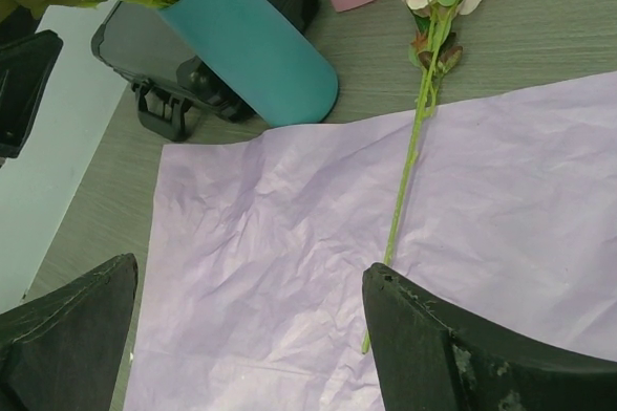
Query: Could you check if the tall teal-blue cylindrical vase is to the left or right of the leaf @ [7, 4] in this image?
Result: Right.
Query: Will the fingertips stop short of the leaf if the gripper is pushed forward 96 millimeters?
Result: Yes.
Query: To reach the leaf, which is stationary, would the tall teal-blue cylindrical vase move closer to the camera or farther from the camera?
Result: Closer.
